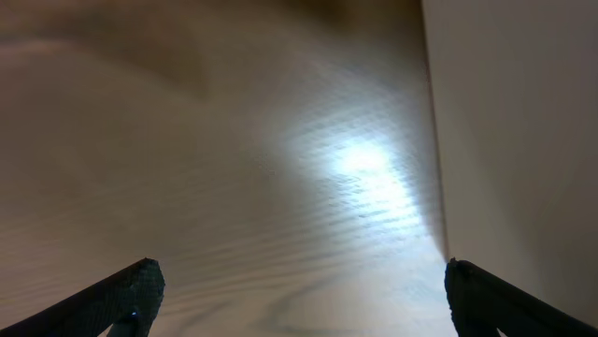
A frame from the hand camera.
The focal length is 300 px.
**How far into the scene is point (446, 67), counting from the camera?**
roughly 136 millimeters

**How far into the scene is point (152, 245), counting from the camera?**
roughly 189 millimeters

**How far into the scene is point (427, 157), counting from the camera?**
roughly 159 millimeters

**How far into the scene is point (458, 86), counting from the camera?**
roughly 140 millimeters

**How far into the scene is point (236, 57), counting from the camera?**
roughly 134 millimeters

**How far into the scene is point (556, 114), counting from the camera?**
roughly 146 millimeters

